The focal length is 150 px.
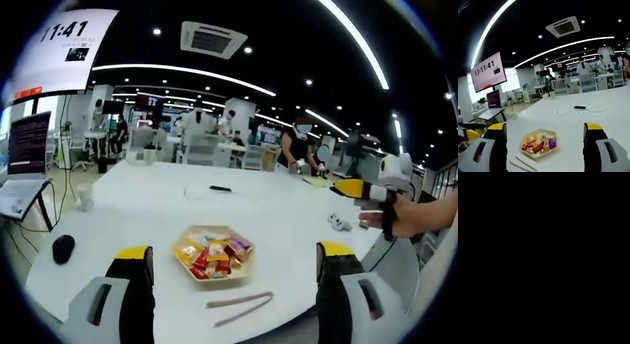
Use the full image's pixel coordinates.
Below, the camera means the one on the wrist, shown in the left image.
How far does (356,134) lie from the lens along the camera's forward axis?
5.063ft

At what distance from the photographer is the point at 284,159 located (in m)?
1.772

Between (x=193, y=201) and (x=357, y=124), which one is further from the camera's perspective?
(x=357, y=124)

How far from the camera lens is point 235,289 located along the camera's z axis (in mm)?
260

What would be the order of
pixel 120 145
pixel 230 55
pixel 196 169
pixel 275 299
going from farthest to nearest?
1. pixel 120 145
2. pixel 230 55
3. pixel 196 169
4. pixel 275 299

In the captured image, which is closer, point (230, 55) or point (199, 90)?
point (230, 55)

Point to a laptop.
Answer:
(23, 172)

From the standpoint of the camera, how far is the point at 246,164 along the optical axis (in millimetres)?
3195

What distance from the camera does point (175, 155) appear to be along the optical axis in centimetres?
268.6

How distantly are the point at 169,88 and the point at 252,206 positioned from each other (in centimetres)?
589.2

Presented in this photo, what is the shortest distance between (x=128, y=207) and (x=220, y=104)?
19.024 ft

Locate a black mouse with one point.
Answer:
[63,248]

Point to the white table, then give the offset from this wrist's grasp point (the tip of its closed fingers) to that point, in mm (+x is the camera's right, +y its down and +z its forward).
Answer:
(143, 205), offset (-330, 62, 372)

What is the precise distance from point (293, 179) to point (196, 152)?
1302mm

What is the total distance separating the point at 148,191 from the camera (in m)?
0.608

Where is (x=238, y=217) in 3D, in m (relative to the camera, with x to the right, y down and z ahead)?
(0.027, 0.163, 0.566)

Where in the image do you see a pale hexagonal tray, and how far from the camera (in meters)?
(187, 241), 0.358 meters

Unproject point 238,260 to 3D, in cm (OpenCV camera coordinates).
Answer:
(1.8, 20.9, 33.7)

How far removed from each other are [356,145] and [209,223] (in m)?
2.160

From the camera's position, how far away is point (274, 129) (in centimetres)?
517.8

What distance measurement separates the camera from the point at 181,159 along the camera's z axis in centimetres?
205.8
